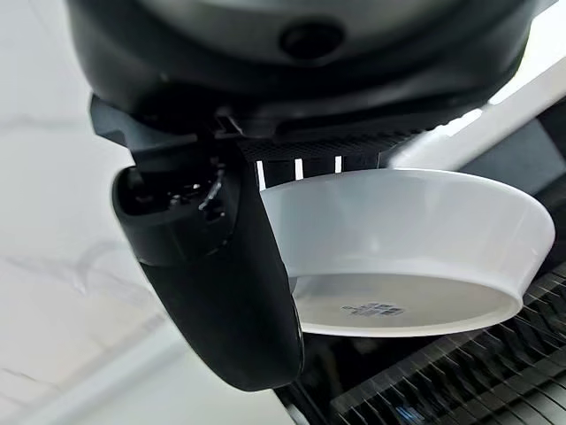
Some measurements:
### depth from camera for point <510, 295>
0.127 m.

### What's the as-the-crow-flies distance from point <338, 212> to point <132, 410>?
0.484 m.

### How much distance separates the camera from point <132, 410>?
0.405 m.

